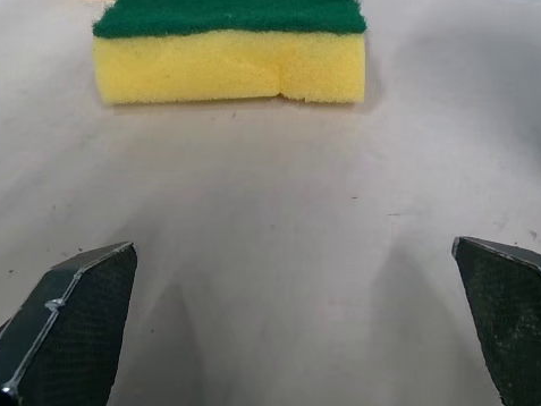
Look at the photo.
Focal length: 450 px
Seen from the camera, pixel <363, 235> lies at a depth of 12.6 centimeters.
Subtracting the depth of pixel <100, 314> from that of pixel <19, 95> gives 9.7 centimeters.
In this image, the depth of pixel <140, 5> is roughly 16.7 centimeters.
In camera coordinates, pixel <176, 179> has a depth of 14.2 centimeters.
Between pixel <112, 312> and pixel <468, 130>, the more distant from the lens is pixel <468, 130>.
